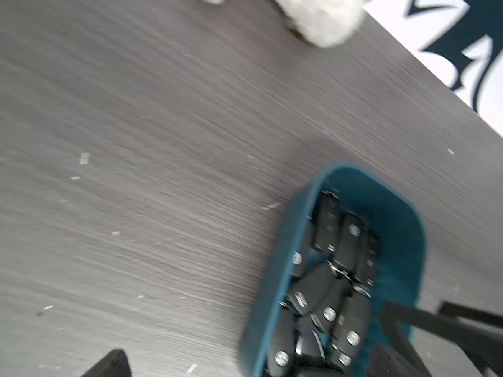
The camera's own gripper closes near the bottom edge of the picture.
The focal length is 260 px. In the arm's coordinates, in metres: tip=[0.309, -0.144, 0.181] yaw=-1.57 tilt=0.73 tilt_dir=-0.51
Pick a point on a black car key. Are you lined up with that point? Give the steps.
Black car key: at (327, 204)
Going straight down, the gripper lands at: (175, 303)
Gap right in the picture: about 0.166 m
Gap up in the picture: about 0.097 m
Picture right, in the arm's axes = (cos(yaw), sin(yaw)) = (cos(-1.57), sin(-1.57)) = (0.001, -1.000)
Picture up, in the arm's axes = (-sin(yaw), cos(yaw)) = (1.000, 0.001)
Move = gap right * picture right + gap up * picture up = 0.166 * (0.001, -1.000) + 0.097 * (1.000, 0.001) = (0.097, -0.166) m
New position = tip + move = (0.309, -0.144) + (0.097, -0.166) = (0.406, -0.310) m
Distance to move = sqrt(0.097^2 + (-0.166)^2) = 0.192 m
Lined up (within 0.02 m)? 0.192 >= 0.02, so no
